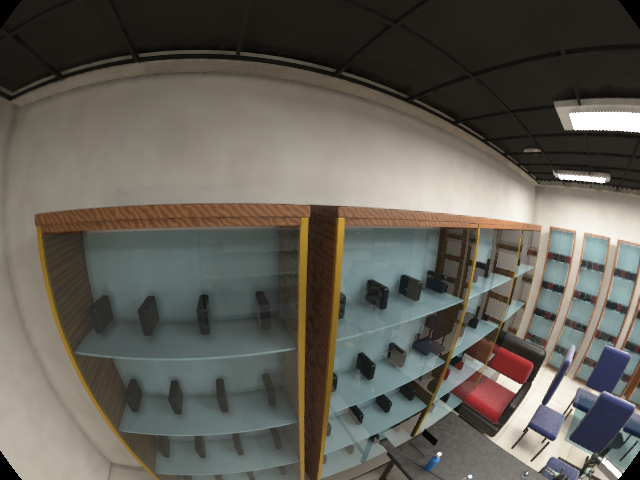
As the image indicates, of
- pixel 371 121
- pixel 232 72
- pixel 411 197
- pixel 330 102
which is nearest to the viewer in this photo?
pixel 232 72

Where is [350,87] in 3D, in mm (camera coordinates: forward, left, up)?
(1251, -196, 979)

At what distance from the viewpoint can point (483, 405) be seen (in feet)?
5.840

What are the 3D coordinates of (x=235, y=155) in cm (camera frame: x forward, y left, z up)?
(116.3, 46.9, 46.9)

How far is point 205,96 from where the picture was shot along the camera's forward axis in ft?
3.355

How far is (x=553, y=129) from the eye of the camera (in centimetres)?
113.5

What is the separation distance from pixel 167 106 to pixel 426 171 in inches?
75.88

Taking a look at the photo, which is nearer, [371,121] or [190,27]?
[190,27]

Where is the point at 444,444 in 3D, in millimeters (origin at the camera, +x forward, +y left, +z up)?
(1255, -1105, -1815)

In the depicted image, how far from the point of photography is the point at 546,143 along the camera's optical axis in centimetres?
146.2

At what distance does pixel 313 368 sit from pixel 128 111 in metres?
1.837

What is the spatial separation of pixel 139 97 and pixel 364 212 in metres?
1.408

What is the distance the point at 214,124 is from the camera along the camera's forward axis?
3.547ft

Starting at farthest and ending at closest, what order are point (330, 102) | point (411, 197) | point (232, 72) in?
point (411, 197) → point (330, 102) → point (232, 72)

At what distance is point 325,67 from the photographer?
1115 millimetres

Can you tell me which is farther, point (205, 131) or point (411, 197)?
point (411, 197)

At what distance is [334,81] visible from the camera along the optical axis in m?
1.185

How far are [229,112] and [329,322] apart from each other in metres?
1.225

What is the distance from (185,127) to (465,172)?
7.984 feet

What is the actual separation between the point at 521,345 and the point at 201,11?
13.280 feet

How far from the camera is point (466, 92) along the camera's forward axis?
3.857 ft

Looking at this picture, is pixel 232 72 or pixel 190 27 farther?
pixel 232 72

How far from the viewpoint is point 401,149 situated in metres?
1.598
